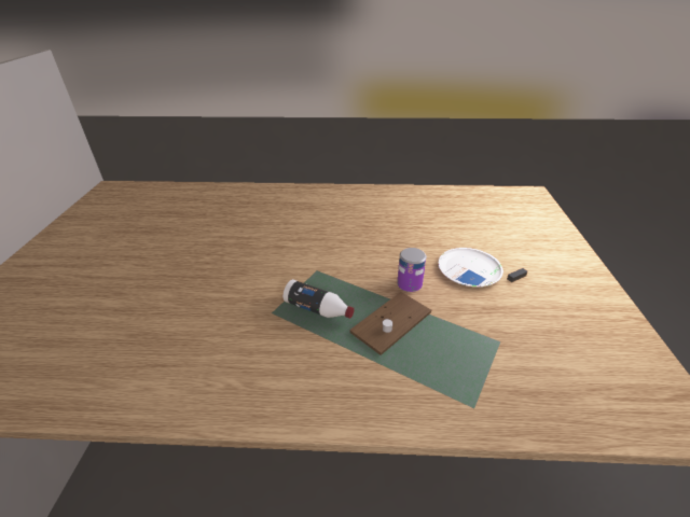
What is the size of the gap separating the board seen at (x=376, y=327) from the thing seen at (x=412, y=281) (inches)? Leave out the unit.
0.6
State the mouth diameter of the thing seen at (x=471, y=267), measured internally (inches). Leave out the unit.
7.2
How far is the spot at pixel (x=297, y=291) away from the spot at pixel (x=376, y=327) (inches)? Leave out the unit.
9.1
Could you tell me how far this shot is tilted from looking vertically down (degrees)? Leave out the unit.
53
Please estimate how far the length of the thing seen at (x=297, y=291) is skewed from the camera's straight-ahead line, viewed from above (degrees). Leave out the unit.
62
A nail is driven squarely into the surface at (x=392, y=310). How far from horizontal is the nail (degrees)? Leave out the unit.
90
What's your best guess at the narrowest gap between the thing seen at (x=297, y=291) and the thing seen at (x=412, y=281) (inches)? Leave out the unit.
7.0
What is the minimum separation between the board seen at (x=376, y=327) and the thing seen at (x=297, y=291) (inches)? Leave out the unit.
0.9
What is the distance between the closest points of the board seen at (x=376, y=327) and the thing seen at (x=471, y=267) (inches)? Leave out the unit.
5.5
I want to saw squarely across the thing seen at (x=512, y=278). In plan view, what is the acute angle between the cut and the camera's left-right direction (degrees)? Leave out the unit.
61
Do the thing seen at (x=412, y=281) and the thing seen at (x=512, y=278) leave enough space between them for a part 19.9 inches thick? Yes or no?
no
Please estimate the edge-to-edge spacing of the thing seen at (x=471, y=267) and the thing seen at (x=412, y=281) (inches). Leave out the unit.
2.8
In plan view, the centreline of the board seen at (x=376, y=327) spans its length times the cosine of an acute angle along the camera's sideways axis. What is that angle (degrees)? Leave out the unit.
45
